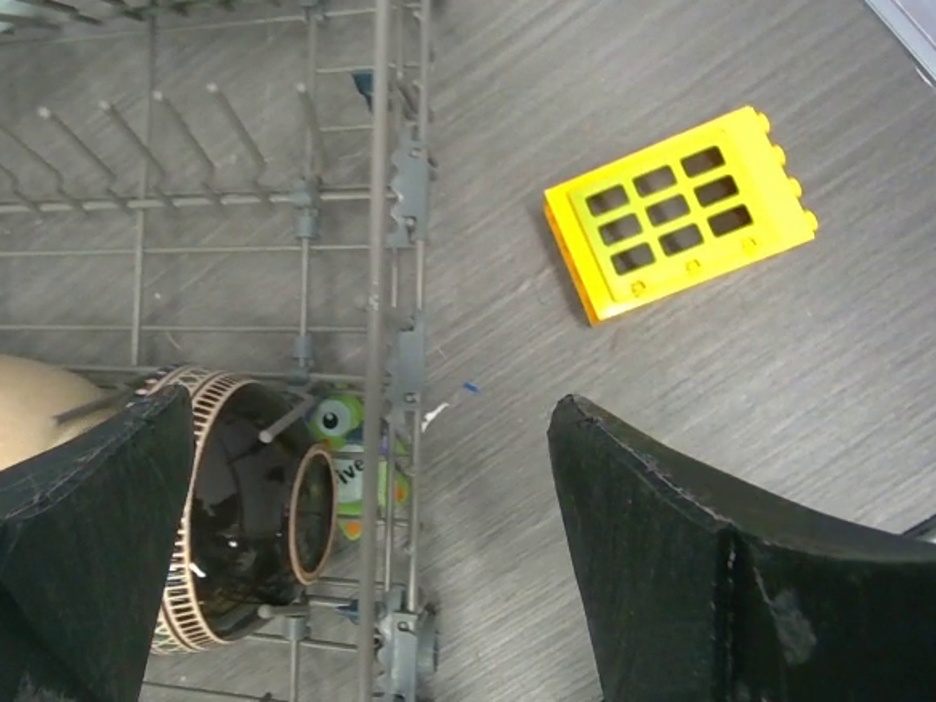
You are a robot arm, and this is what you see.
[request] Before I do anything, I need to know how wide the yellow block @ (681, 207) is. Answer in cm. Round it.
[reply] 6 cm
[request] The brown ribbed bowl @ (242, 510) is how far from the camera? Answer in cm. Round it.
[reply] 23 cm
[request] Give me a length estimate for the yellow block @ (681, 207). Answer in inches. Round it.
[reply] 4 in
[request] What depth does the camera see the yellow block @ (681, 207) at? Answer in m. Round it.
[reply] 0.30 m
